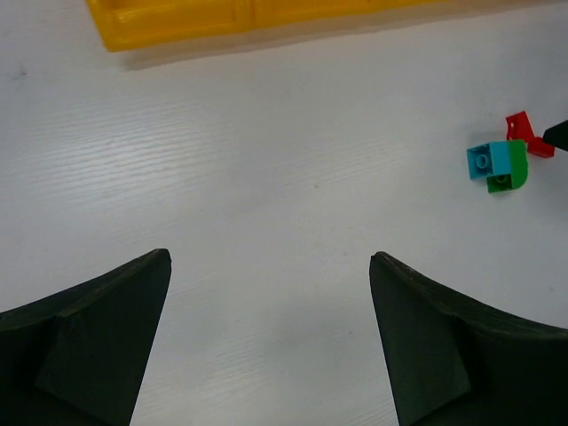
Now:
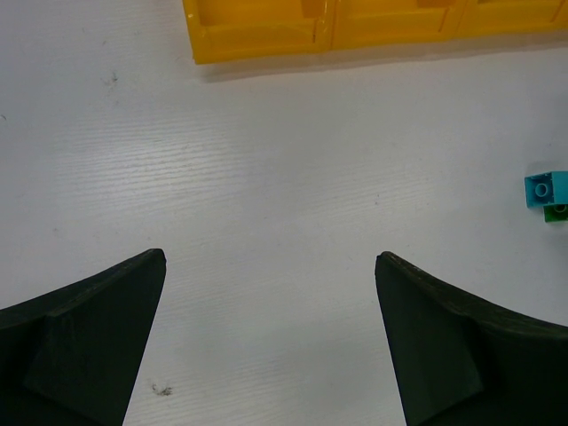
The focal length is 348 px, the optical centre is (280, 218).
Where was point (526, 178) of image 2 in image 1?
[468, 150]
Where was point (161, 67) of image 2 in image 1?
[74, 58]
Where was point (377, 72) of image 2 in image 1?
[309, 49]
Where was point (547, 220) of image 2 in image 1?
[490, 191]
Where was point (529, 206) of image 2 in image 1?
[472, 178]
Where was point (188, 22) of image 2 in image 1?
[91, 8]
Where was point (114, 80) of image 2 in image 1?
[23, 74]
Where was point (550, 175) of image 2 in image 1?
[488, 146]
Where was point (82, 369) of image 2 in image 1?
on the gripper
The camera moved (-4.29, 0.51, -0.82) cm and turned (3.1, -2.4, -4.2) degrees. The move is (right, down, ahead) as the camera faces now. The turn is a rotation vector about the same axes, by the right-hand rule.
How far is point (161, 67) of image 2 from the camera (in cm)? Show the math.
Match in image 1: (74, 58)
Lens distortion: small
Without the rotation = (74, 58) rotated by (-3.1, 2.4, 4.2) degrees = (109, 70)
Parallax in x = 109 - 161 = -52 px
Pixels from centre = 109 - 280 = -171 px
Depth = (focal length * move right - pixels from centre * move ahead) / parallax = (348 * (-4.29) - (-171) * (-0.82)) / (-52) = (-1492.92 - 140.22) / (-52) = -1633.14 / (-52) = 31.4 cm
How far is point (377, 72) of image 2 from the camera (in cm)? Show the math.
Match in image 1: (309, 49)
Lens distortion: small
Without the rotation = (309, 49) rotated by (-3.1, 2.4, 4.2) degrees = (334, 74)
Parallax in x = 334 - 377 = -43 px
Pixels from centre = 334 - 280 = 54 px
Depth = (focal length * move right - pixels from centre * move ahead) / parallax = (348 * (-4.29) - 54 * (-0.82)) / (-43) = (-1492.92 - (-44.28)) / (-43) = -1448.64 / (-43) = 33.7 cm
